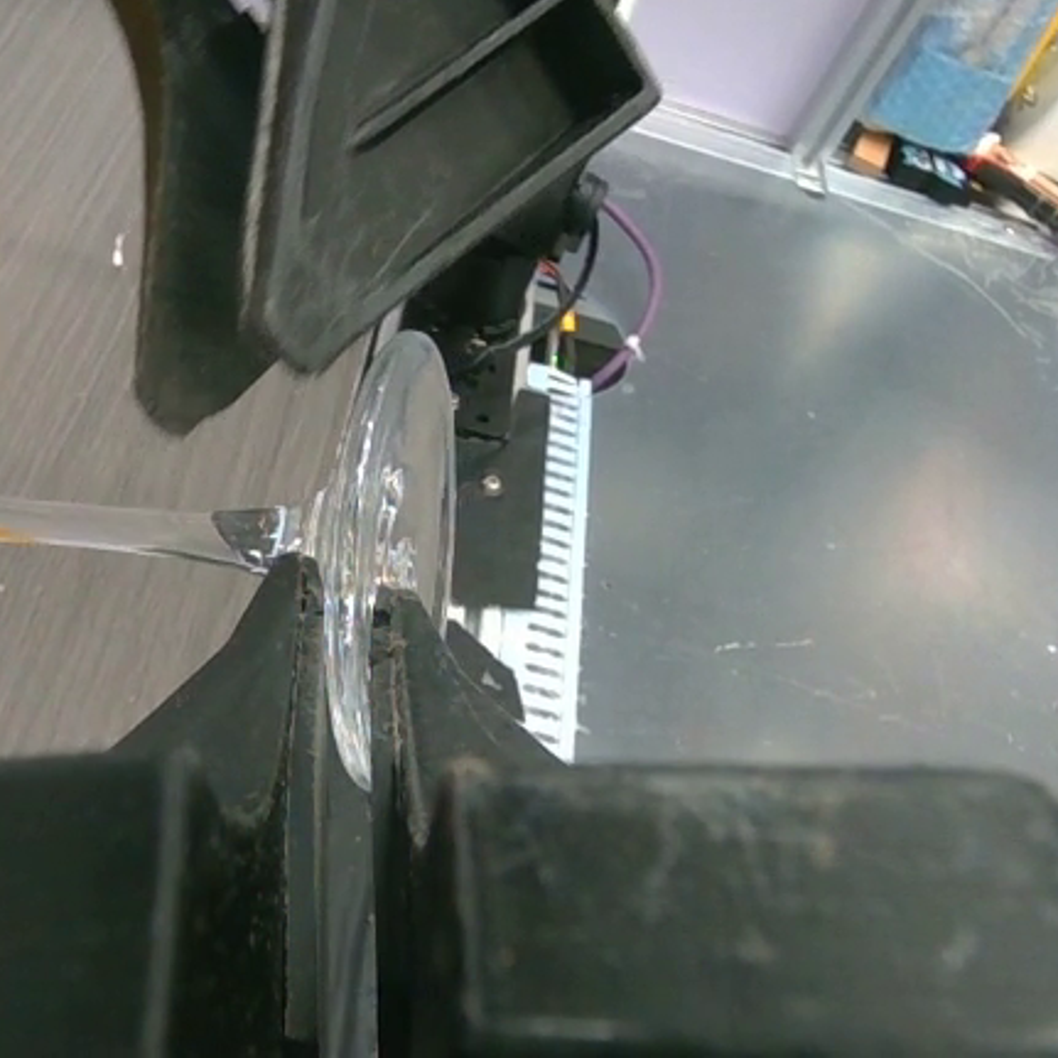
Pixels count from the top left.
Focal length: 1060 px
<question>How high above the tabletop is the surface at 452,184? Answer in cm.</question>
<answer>It's 32.1 cm up.</answer>
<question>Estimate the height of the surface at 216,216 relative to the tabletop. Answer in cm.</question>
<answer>Its height is 28.2 cm.</answer>
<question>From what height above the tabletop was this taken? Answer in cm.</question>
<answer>It's 42.2 cm up.</answer>
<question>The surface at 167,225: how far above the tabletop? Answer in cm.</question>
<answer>It's 28.3 cm up.</answer>
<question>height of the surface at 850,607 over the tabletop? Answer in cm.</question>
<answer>It's 0.0 cm up.</answer>
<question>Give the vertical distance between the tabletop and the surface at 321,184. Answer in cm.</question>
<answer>Its height is 32.4 cm.</answer>
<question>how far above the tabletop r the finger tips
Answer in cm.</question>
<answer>I'd estimate 29.6 cm.</answer>
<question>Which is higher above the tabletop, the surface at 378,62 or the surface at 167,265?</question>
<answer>It's the surface at 378,62.</answer>
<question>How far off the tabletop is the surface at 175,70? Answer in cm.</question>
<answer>It's 29.8 cm up.</answer>
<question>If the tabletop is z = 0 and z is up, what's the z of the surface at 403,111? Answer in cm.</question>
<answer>It's 32.9 cm up.</answer>
